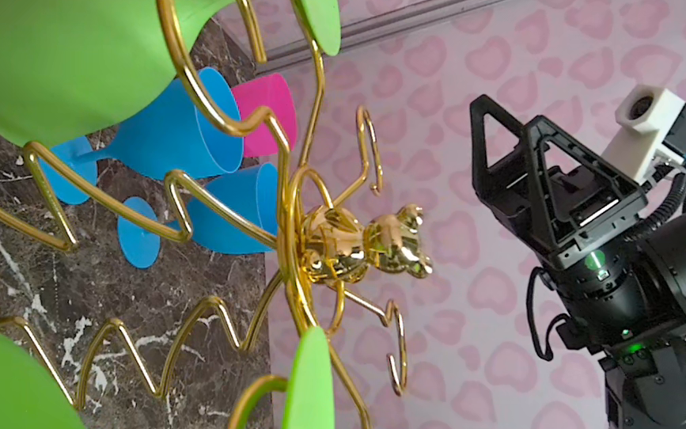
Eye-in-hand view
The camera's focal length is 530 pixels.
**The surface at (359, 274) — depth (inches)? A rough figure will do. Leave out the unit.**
9

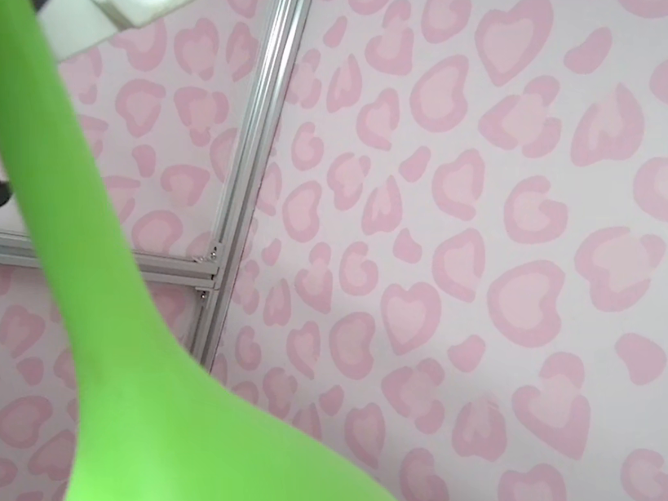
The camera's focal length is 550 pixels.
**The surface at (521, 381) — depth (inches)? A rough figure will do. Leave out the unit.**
20

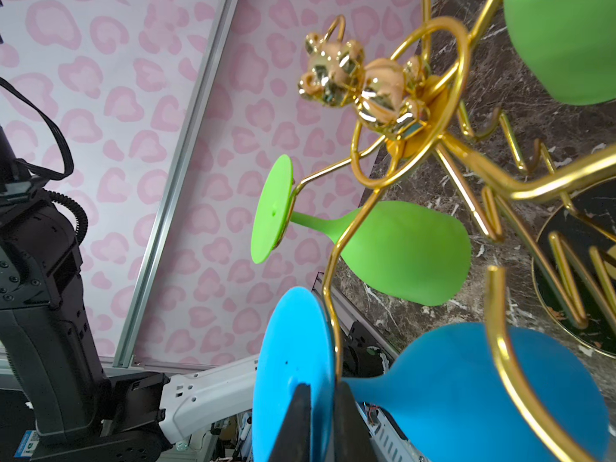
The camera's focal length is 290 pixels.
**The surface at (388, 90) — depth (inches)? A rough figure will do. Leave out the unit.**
4

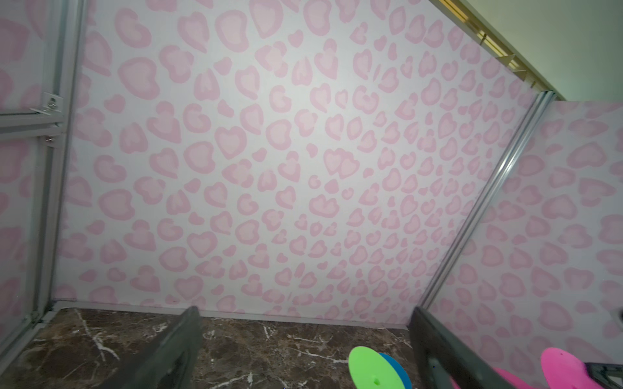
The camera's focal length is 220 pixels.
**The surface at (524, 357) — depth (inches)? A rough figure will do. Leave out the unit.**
26

